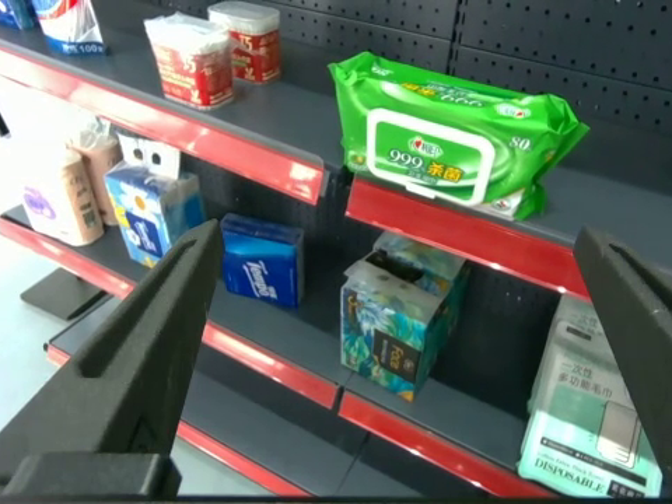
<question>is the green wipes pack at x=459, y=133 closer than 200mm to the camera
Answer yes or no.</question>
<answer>No.</answer>
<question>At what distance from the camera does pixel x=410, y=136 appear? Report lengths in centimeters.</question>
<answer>~38.8cm.</answer>
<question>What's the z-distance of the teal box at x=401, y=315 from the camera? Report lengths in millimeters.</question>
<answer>~602mm.</answer>
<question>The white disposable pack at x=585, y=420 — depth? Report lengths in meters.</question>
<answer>~0.605m.</answer>
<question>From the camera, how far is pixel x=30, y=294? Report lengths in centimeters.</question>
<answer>~210.1cm.</answer>
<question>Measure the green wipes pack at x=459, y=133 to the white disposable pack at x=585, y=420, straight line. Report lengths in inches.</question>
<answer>~18.6in.</answer>
